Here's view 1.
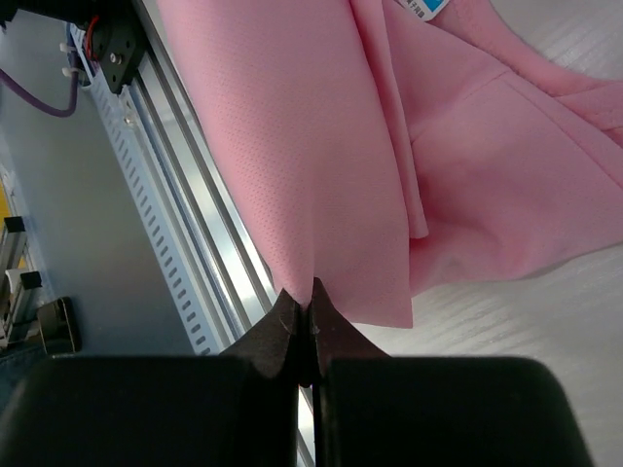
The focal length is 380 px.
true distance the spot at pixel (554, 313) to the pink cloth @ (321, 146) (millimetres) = 116
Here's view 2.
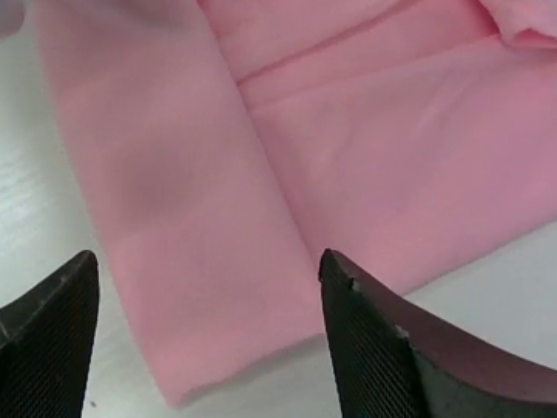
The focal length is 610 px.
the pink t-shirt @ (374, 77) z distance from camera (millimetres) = 299
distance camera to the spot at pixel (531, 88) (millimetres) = 311
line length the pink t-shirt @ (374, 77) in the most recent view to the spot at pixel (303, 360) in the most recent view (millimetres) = 138
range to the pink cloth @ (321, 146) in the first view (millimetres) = 142
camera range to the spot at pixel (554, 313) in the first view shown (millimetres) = 154
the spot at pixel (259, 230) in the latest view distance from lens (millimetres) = 275
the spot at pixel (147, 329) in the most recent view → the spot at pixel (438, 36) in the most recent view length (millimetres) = 201
